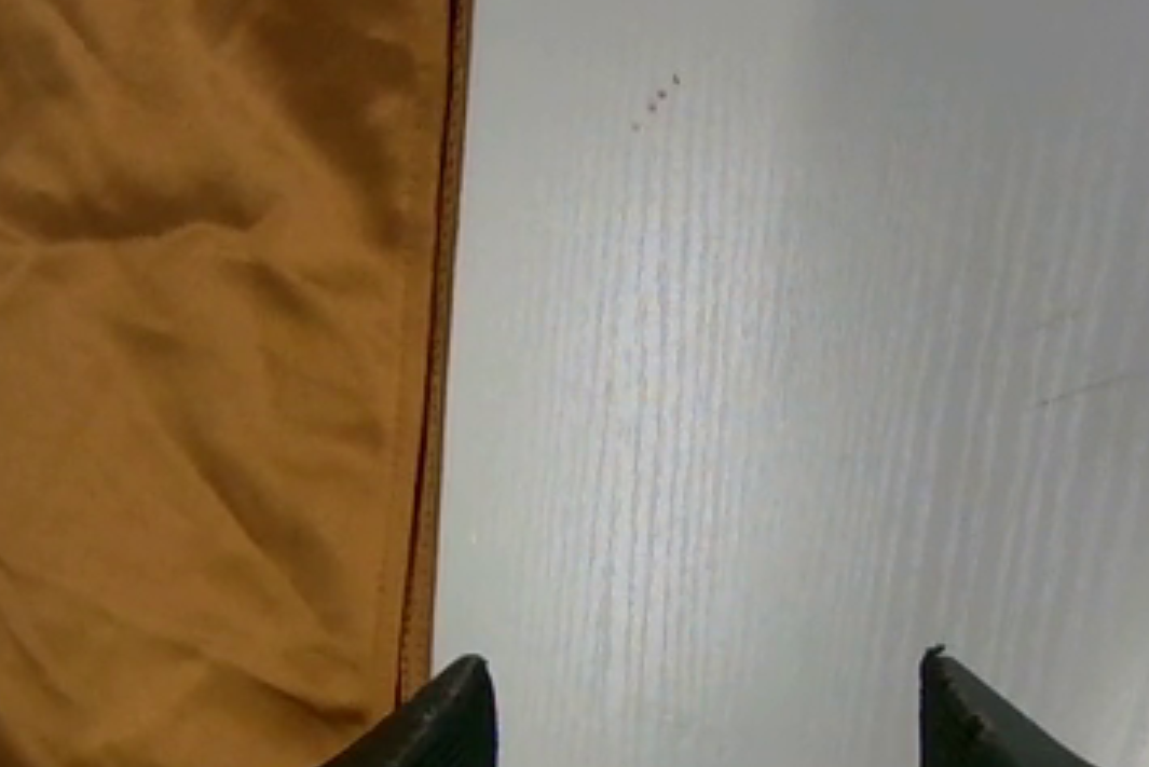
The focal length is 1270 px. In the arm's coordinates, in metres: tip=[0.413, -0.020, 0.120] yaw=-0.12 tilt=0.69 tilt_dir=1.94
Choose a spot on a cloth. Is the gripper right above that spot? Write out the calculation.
Cloth: pixel (82, 17)
Where the gripper would land: (907, 476)
Offset right in the image ≈ -0.192 m
Offset up in the image ≈ 0.093 m
Image right, in the arm's axes = (cos(yaw), sin(yaw)) = (cos(-0.12), sin(-0.12)) = (0.993, -0.120)
Image up, in the arm's axes = (-sin(yaw), cos(yaw)) = (0.120, 0.993)
Move = offset right * image right + offset up * image up = -0.192 * (0.993, -0.120) + 0.093 * (0.120, 0.993) = (-0.179, 0.115) m
New position = tip + move = (0.413, -0.020) + (-0.179, 0.115) = (0.234, 0.095) m
Length of the move = sqrt((-0.179)^2 + 0.115^2) = 0.213 m
Lined up (within 0.02 m)? 0.213 >= 0.02, so no
